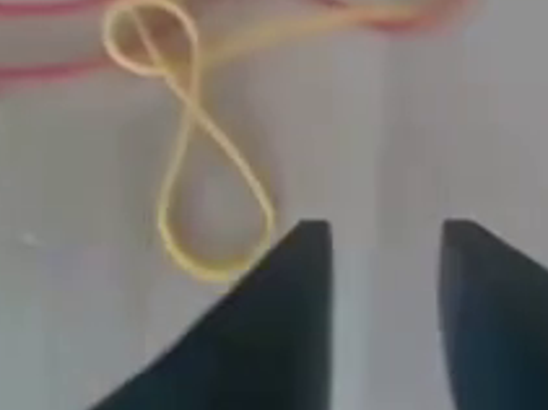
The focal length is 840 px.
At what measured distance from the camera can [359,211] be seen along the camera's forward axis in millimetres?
180

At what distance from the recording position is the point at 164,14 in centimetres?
16.7

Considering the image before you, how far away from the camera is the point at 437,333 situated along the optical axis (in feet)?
0.613

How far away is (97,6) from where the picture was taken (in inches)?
6.53

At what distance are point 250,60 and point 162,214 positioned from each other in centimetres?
3.6

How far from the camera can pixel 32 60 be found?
0.547 ft

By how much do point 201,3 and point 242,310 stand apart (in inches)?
4.02

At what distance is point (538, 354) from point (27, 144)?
123mm

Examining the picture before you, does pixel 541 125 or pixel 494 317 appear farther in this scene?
pixel 541 125

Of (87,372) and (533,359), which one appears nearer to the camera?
(533,359)

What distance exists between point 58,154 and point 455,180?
83 millimetres

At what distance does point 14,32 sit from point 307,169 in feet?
0.214

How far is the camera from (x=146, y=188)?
0.571ft

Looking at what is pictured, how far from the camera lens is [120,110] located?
17.0 centimetres

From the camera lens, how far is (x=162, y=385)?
0.066 meters

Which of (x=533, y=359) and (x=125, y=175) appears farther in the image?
(x=125, y=175)

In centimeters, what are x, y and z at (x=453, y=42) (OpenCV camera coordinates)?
(3.8, -3.4, 17.5)

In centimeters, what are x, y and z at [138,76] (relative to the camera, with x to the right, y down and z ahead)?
(-2.7, -2.6, 16.9)

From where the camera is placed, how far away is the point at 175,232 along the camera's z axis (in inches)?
6.94

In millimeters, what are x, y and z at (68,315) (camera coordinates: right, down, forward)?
(-42, 22, 178)

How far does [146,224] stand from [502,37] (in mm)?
84
